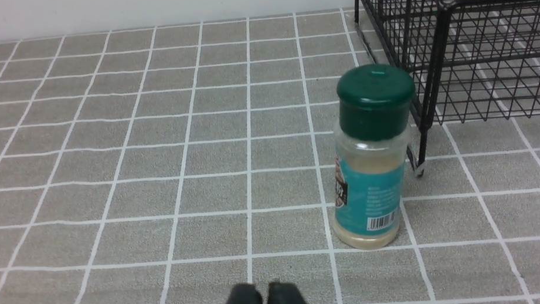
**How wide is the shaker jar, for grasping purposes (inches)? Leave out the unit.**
1.4

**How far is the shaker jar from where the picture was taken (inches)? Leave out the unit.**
10.6

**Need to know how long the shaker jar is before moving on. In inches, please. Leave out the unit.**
4.2

